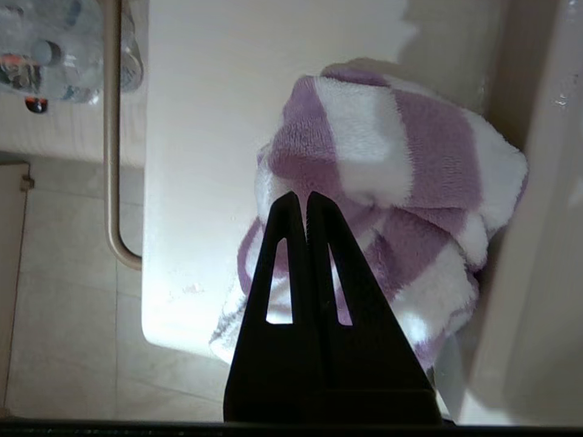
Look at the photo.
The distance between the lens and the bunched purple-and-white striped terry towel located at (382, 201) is 6.4 inches.
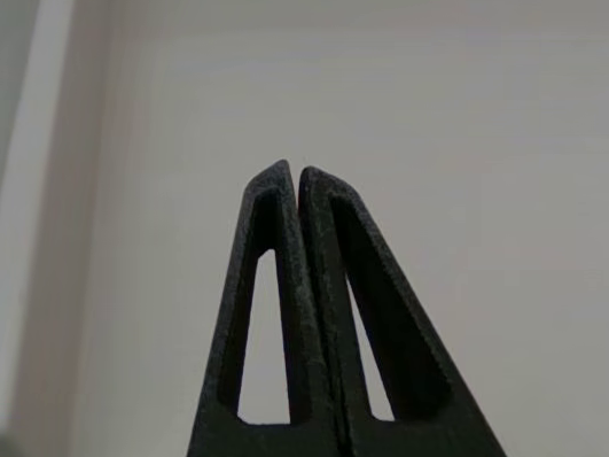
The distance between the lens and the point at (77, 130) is 11.8 inches.
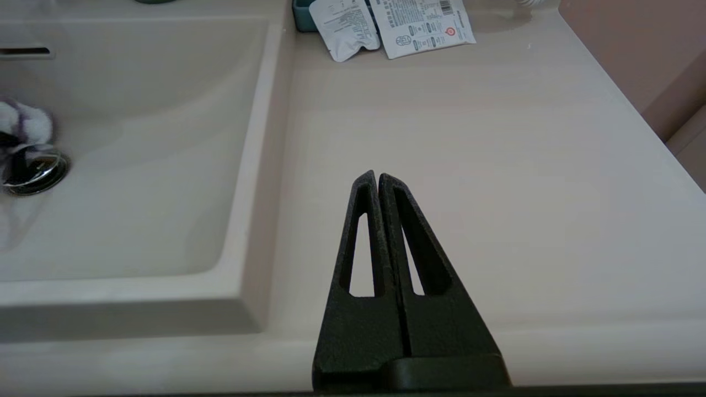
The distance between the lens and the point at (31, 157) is 16.2 inches.
